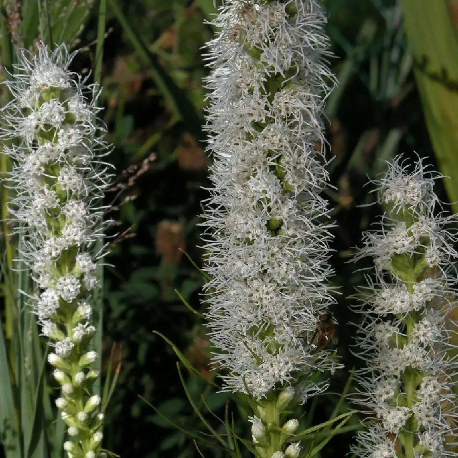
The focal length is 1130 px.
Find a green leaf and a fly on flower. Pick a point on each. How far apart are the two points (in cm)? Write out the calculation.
Green leaf: pixel (198, 411), depth ≈ 34.2 cm
Fly on flower: pixel (324, 331), depth ≈ 34.7 cm
Difference in the image plane ≈ 4.5 cm
Depth difference = 34.7 − 34.2 = 0.5 cm
Distance = √(difference in the image plane² + depth difference²) = √(4.5² + 0.5²) = 4.5 cm
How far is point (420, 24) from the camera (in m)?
0.396
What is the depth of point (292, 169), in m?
0.323
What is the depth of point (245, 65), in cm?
32.6
